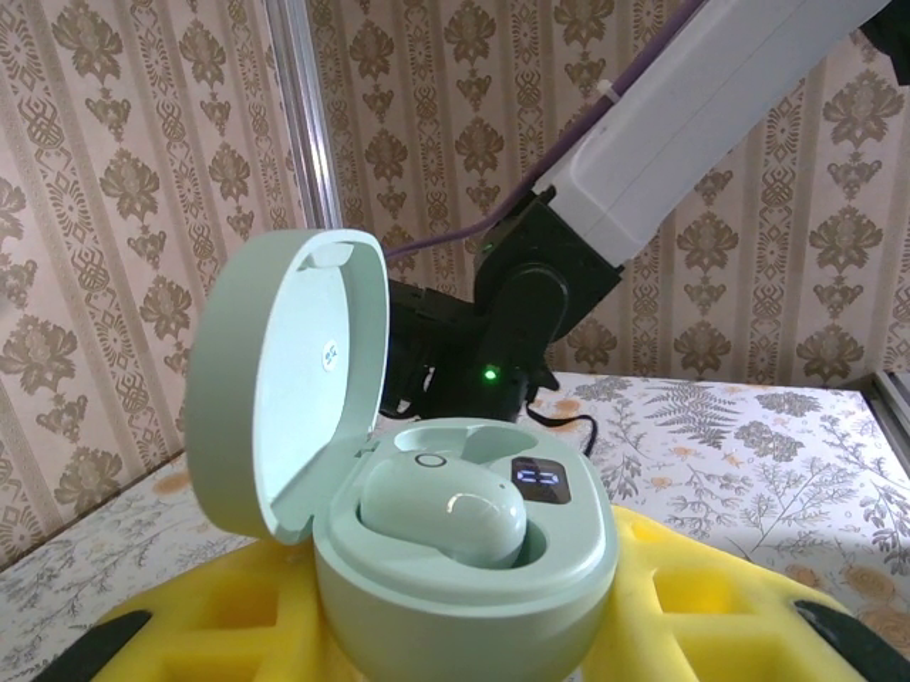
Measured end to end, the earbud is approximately 2 centimeters.
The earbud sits 6 centimeters from the camera.
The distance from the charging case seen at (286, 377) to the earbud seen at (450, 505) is 3 centimeters.
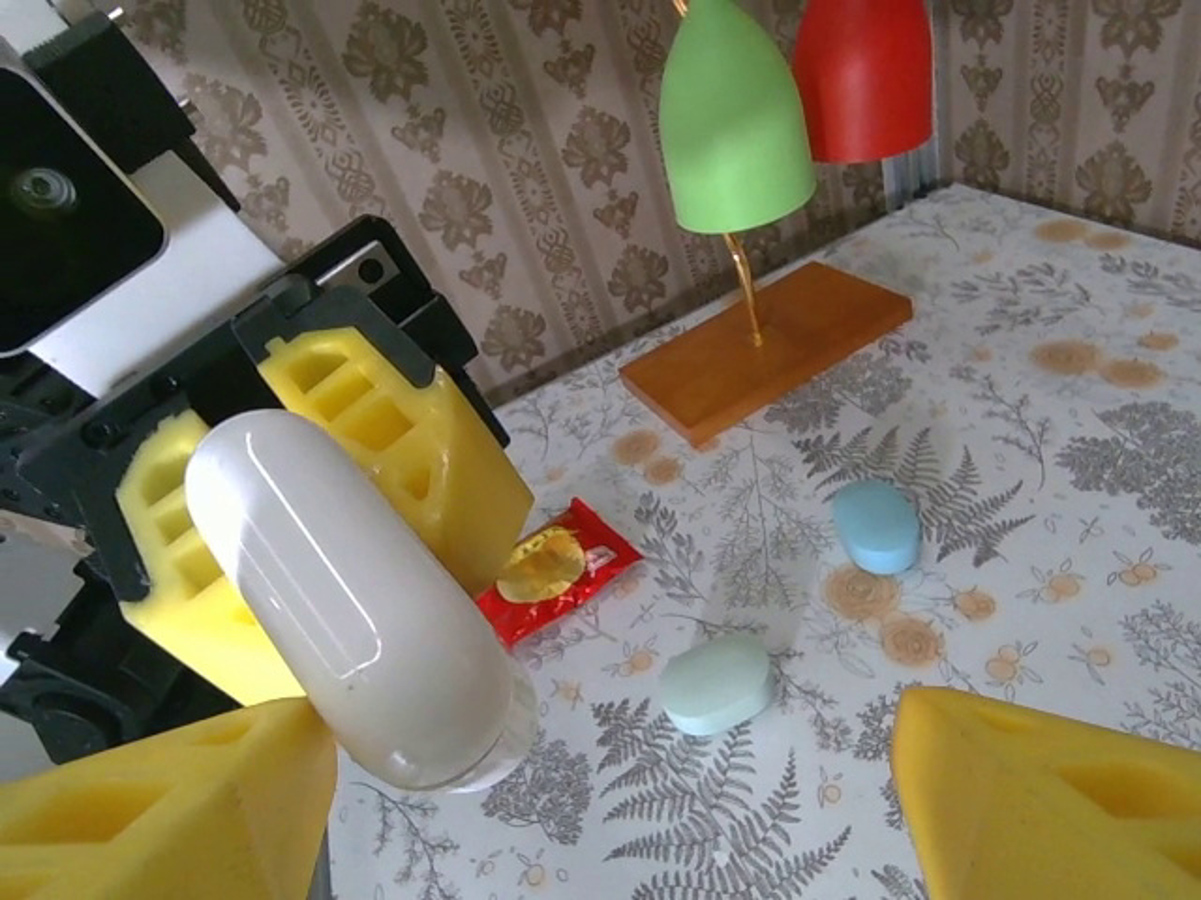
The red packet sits 47 centimeters from the camera.
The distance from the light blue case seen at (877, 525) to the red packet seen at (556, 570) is 20 centimeters.
